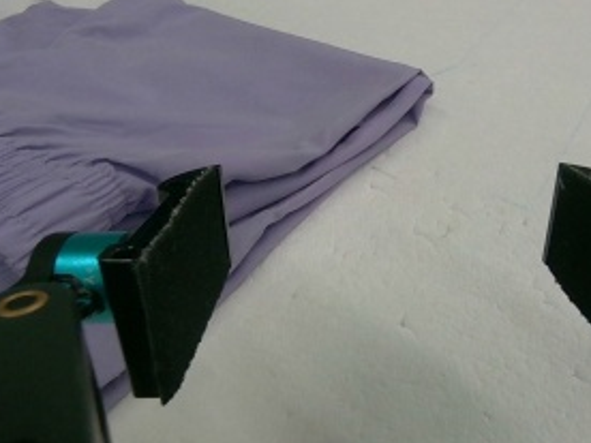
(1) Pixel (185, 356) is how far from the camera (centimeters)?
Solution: Pixel (185, 356) sits about 9.0 centimeters away.
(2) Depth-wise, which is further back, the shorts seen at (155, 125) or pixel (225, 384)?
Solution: Probably the shorts seen at (155, 125).
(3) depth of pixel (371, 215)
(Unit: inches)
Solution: That's 7.1 inches.
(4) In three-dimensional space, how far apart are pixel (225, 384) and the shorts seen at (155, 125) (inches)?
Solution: Straight line: 4.9 inches.
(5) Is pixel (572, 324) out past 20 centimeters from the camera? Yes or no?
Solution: no
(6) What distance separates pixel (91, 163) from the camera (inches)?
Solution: Depth: 6.6 inches.
